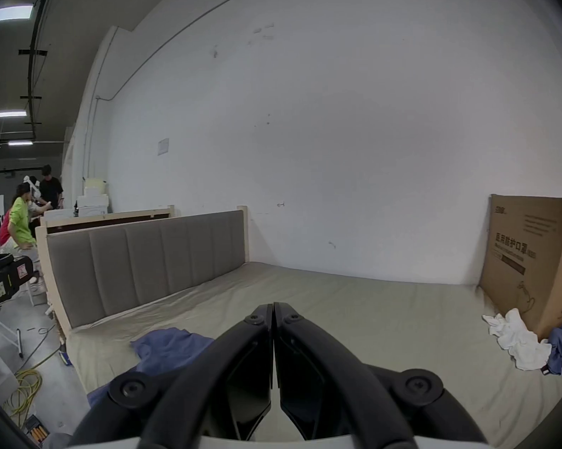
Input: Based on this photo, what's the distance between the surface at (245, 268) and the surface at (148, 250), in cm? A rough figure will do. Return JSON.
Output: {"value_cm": 62}
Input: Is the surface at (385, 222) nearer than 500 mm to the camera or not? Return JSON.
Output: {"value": false}
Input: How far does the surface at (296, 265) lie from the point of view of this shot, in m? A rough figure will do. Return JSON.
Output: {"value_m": 1.25}
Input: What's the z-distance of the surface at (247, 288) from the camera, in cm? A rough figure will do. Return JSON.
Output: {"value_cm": 94}
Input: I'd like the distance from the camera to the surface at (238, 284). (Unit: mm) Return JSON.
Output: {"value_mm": 983}
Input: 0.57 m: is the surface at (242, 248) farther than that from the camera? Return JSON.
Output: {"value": true}
